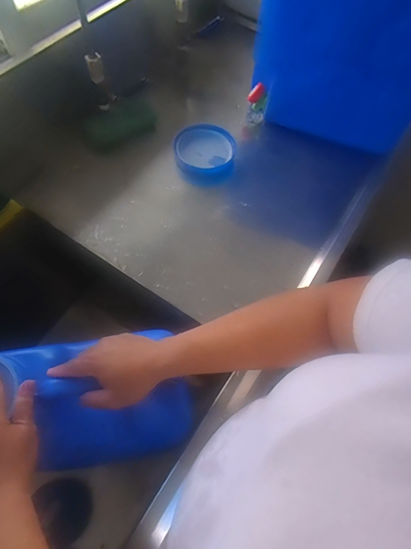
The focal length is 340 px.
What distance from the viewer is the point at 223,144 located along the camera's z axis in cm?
68.7

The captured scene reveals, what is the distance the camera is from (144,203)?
0.617 meters

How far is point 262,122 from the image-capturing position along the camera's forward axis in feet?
2.373

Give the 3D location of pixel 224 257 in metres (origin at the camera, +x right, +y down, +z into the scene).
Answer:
(0.032, -0.029, 0.579)

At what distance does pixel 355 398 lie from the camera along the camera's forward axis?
0.189 meters

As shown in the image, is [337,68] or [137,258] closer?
[137,258]

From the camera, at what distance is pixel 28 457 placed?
369mm

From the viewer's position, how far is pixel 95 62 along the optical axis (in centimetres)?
60.0

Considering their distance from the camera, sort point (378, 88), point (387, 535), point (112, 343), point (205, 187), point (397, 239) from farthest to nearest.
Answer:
point (397, 239)
point (378, 88)
point (205, 187)
point (112, 343)
point (387, 535)

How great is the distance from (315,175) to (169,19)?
47.0 centimetres

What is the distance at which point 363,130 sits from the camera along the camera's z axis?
88.7 cm

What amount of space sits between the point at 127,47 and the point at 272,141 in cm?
41.8

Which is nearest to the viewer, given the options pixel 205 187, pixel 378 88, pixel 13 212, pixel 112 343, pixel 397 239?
pixel 112 343

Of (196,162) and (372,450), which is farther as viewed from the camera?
(196,162)

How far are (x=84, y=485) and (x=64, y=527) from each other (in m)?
0.076

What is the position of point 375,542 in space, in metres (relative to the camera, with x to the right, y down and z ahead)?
(0.074, 0.116, 0.146)

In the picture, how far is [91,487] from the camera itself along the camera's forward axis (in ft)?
2.355

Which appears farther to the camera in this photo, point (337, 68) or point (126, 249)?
point (337, 68)

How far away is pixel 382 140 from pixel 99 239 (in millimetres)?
795

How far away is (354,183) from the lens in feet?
2.242

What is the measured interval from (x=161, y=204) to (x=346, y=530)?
0.546 m

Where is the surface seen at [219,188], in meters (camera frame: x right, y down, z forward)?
(0.028, -0.167, 0.652)

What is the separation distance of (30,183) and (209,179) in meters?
0.475
